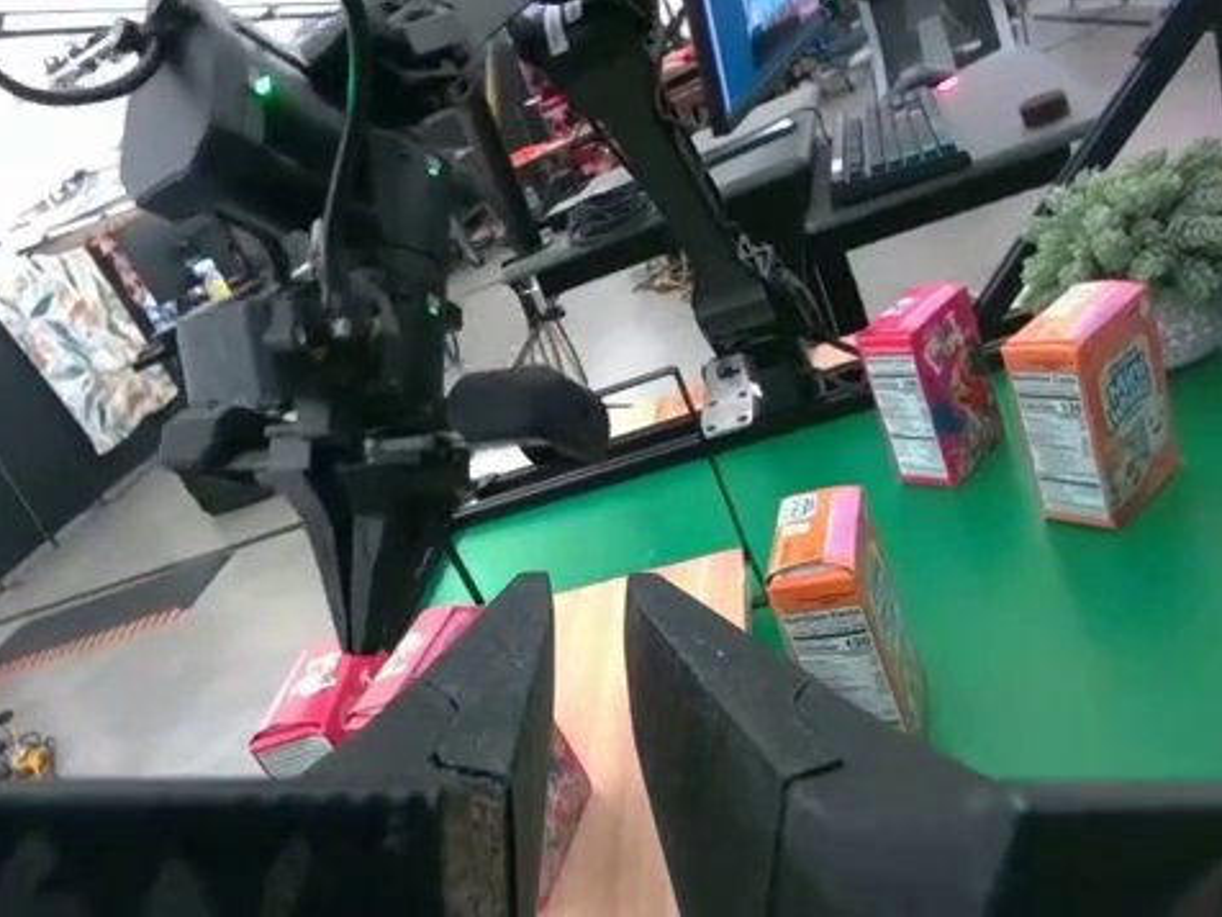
The breadth of the red box at x=920, y=340 is about 81 mm.
